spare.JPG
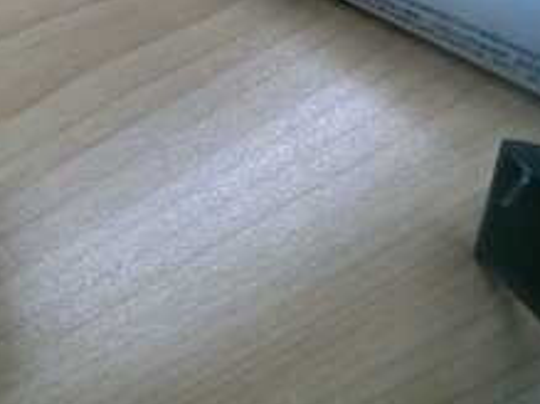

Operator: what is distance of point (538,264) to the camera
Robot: Roughly 0.083 meters.
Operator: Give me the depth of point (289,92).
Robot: About 0.113 meters from the camera.
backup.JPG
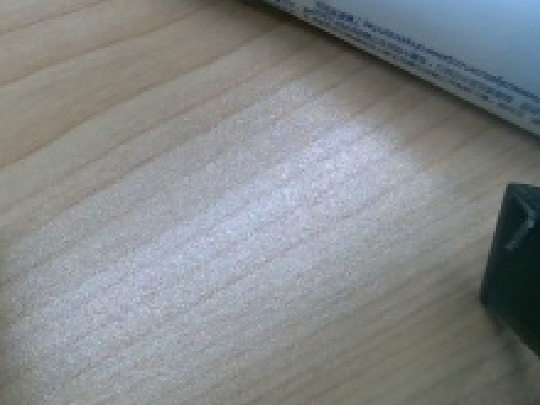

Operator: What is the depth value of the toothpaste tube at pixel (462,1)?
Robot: Its depth is about 0.101 meters.
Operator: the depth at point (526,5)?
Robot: I'd estimate 0.099 meters.
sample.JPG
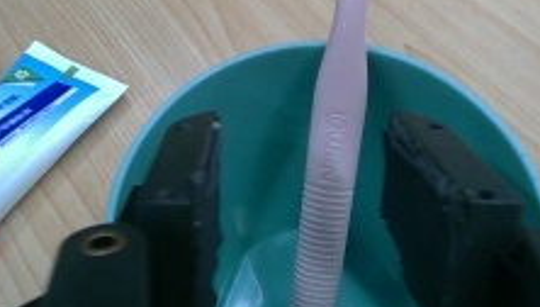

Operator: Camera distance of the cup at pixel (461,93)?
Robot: Approximately 0.102 meters.
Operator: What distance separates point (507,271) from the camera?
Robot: That's 0.076 meters.
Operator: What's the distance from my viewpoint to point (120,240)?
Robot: About 0.072 meters.
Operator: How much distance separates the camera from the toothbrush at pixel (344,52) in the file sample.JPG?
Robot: Somewhere near 0.115 meters.
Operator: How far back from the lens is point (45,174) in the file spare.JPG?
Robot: I'd estimate 0.098 meters.
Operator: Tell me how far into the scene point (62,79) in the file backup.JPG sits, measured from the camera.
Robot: Somewhere near 0.111 meters.
